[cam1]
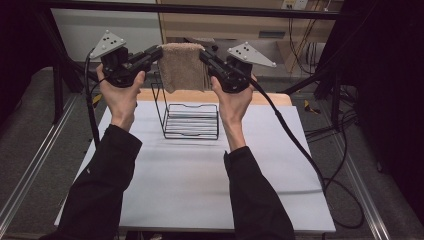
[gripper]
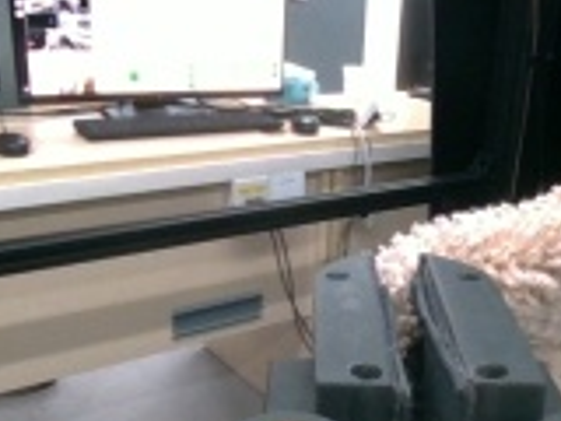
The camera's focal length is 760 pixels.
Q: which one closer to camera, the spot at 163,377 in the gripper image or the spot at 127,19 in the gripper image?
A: the spot at 127,19 in the gripper image
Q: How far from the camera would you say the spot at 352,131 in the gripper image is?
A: 1.67m
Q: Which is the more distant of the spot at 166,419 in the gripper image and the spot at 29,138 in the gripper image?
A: the spot at 166,419 in the gripper image
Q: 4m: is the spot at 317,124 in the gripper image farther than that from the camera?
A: no
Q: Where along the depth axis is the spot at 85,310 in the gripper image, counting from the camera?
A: 1.45m
